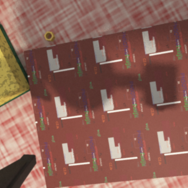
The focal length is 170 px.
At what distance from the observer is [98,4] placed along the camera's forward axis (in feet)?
0.605

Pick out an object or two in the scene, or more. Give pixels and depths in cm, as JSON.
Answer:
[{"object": "nut", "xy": [47, 35], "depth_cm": 19.7}, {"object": "book", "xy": [147, 102], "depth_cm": 16.2}]

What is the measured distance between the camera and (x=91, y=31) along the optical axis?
0.187 meters

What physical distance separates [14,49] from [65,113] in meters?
0.098

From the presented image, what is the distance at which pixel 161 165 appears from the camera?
0.529 ft

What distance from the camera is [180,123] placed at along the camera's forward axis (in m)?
0.156

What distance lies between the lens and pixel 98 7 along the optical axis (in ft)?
0.606

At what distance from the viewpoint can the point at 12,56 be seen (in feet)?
0.645

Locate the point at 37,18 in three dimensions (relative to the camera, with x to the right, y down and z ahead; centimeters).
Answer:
(-6.4, -8.7, 20.1)

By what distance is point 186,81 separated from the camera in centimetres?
15.3

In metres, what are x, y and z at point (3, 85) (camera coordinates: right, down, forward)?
(-0.091, -0.008, 0.182)

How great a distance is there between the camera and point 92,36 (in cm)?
18.7
